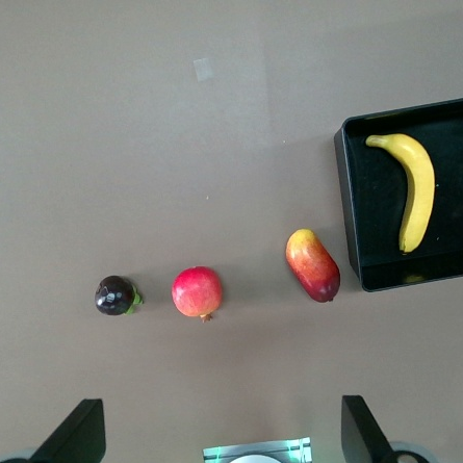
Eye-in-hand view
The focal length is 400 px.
Operator: Sideways direction to move the gripper toward the black box @ [353, 207]?
Robot: right
Operator: Which way does the black box @ [353, 207] have to go in the picture to reach the red pomegranate? Up or down?
Robot: down
Operator: In the wrist camera image, does the red pomegranate need to be moved right or left to be at the black box @ [353, 207]?
Robot: right
